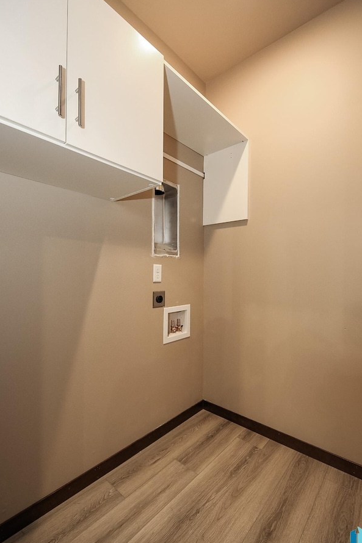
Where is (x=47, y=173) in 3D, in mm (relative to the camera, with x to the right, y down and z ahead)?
(-611, -449, 1215)

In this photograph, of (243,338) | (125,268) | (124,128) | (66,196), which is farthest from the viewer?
(243,338)

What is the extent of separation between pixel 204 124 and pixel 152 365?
1.77m

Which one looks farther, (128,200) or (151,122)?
(128,200)

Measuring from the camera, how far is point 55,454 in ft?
4.48

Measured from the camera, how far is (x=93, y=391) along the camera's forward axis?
60.1 inches

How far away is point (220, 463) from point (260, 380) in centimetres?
63

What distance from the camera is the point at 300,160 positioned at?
1.81 m

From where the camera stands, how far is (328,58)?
1.69 metres

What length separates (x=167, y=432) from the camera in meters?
1.99

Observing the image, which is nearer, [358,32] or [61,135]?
[61,135]

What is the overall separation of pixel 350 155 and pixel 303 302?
97cm

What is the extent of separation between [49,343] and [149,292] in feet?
2.36

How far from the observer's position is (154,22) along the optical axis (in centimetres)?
181

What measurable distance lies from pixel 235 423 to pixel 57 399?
1467 millimetres

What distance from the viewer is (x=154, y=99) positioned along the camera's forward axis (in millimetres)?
1299

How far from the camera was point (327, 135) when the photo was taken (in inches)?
66.8

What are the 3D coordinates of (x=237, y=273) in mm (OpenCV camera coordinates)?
(464, 19, 2144)

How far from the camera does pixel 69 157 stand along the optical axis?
1.06m

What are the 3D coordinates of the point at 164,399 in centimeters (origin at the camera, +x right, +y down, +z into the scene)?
(-12, 98, 198)

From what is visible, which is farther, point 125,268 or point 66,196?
point 125,268

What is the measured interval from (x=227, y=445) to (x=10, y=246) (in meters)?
1.89

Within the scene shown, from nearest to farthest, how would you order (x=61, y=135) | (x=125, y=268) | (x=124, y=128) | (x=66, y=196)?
1. (x=61, y=135)
2. (x=124, y=128)
3. (x=66, y=196)
4. (x=125, y=268)
